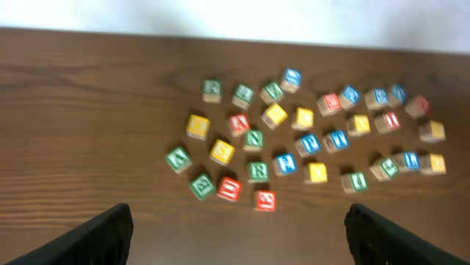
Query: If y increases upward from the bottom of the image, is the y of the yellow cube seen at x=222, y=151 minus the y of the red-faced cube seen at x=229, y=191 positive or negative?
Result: positive
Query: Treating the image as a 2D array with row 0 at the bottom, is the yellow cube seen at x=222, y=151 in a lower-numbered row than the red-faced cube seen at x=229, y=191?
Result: no
